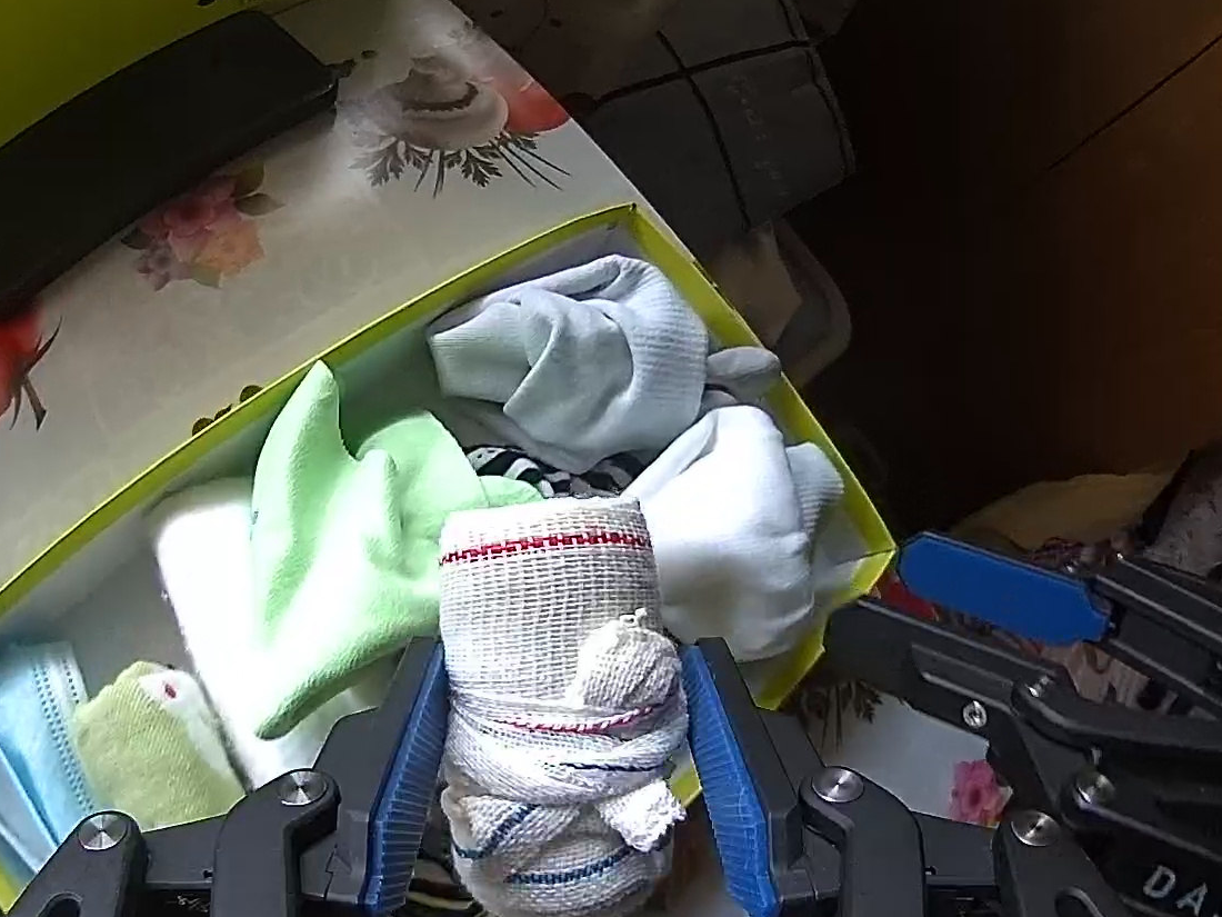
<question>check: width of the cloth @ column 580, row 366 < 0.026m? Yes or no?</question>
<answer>No.</answer>
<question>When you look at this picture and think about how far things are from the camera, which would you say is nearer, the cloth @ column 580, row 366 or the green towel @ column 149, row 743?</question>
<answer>green towel</answer>
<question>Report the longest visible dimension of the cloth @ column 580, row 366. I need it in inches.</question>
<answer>3.1</answer>
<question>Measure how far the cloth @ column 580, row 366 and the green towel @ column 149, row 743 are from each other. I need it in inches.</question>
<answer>5.5</answer>
